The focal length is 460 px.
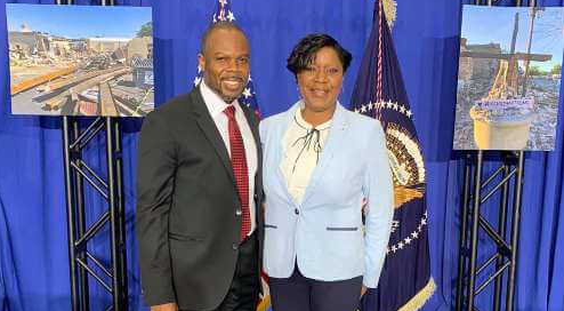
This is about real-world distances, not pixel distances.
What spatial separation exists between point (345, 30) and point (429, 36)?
1.68ft

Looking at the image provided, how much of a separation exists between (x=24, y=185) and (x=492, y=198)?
2.93 metres

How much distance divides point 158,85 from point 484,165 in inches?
82.0

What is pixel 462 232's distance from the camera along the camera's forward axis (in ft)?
9.03

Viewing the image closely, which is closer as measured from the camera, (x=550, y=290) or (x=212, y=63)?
(x=212, y=63)

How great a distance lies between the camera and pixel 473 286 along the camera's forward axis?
2.67 metres

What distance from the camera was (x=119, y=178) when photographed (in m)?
2.67

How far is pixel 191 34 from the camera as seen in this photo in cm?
275

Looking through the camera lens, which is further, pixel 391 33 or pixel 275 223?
pixel 391 33

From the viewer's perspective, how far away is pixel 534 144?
247cm

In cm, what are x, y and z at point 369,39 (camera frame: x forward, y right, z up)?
(251, 48, 64)

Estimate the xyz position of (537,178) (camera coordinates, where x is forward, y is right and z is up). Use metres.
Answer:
(2.83, 1.60, -0.15)

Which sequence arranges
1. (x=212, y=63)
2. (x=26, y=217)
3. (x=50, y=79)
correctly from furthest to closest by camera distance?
(x=26, y=217) → (x=50, y=79) → (x=212, y=63)

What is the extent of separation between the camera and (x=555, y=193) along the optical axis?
2842 mm

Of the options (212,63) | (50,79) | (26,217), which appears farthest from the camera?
(26,217)

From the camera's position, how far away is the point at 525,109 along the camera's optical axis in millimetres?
2445

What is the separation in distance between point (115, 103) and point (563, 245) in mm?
2822

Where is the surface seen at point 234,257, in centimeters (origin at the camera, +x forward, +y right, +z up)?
(153, -16, -34)

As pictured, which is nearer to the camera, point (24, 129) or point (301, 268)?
point (301, 268)

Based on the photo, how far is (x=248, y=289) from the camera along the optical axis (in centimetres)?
164

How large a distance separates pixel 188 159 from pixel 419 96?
1828mm

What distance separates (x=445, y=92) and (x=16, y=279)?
2.93m

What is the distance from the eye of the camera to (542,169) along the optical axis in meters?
2.81
